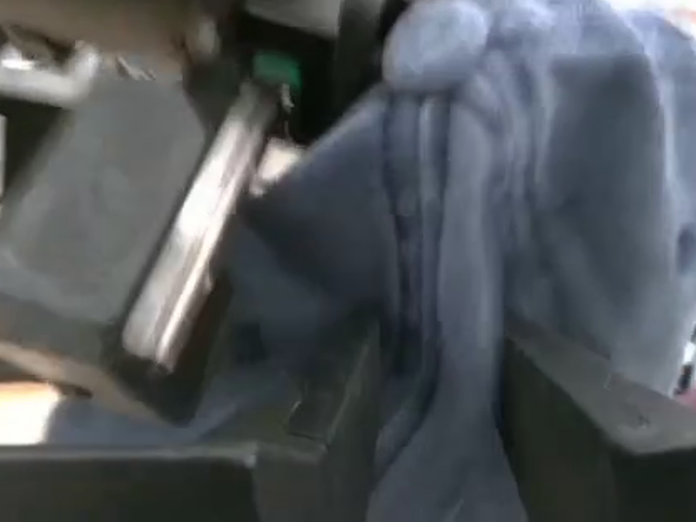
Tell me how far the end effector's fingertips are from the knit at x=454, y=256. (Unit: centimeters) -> 2.5 cm.
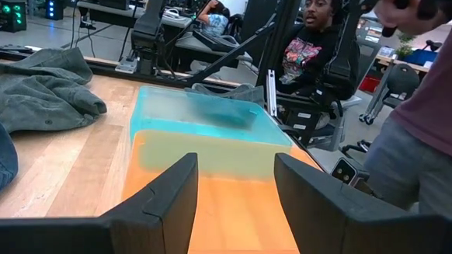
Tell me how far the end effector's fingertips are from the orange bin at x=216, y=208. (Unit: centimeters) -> 24.8 cm.
